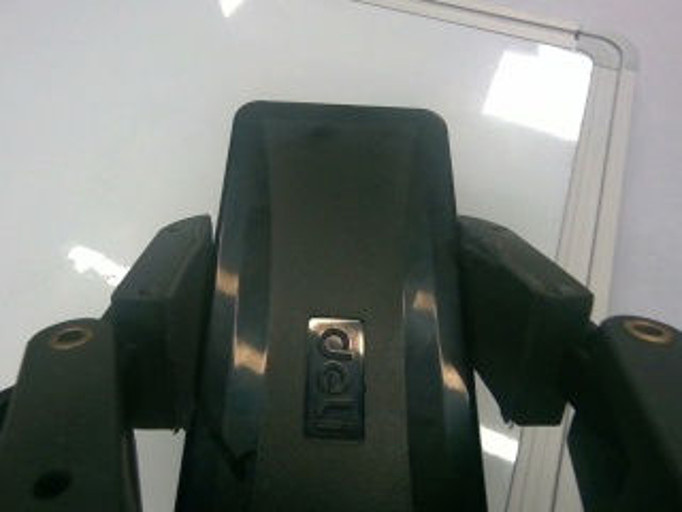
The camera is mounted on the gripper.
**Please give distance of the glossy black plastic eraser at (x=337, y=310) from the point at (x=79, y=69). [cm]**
Estimated: 18.9cm.

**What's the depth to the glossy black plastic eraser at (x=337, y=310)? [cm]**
Roughly 8.2cm.

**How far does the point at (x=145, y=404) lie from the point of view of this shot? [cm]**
Maybe 7.1cm.

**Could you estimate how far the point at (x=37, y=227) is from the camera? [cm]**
About 15.6cm.

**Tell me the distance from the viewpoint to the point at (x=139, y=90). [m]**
0.193m or so.

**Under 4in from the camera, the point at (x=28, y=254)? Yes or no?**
no

